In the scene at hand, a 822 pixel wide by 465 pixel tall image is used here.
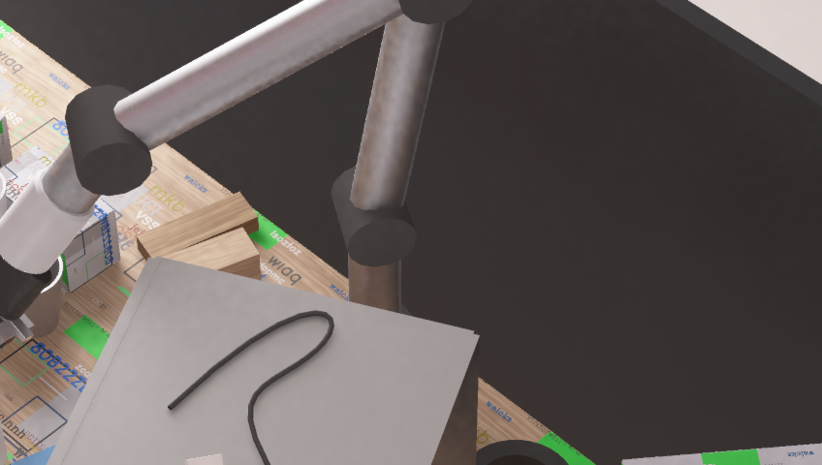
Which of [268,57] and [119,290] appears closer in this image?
[268,57]

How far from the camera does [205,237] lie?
272.2 centimetres

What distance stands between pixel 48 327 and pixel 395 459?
0.611 m

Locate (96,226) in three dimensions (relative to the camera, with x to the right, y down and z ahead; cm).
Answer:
(-30.7, -0.6, 266.7)

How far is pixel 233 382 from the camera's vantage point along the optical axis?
7.246ft

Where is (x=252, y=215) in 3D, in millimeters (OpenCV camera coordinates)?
(-159, -17, 2741)

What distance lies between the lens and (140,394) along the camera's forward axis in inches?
86.61

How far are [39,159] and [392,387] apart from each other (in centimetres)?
65.5

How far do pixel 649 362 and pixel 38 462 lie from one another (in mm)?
609

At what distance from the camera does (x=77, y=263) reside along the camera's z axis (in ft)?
8.790

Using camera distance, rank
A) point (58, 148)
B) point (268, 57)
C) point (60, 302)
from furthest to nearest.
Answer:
point (58, 148) > point (60, 302) > point (268, 57)

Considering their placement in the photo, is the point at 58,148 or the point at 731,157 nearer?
the point at 731,157

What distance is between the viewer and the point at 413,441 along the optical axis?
216.9 cm

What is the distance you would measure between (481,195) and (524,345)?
19.3cm

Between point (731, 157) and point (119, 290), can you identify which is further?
point (119, 290)

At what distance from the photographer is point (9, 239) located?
2.391 metres

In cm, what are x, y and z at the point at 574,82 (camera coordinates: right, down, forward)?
(15.0, -13.7, 250.9)

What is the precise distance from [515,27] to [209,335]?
476 millimetres

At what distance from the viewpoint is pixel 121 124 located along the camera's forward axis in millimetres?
2320

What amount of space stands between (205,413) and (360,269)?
14.86 inches

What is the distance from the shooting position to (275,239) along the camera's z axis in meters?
2.747

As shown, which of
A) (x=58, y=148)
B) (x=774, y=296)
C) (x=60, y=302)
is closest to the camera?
(x=774, y=296)

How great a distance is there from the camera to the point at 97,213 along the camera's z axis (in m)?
2.671
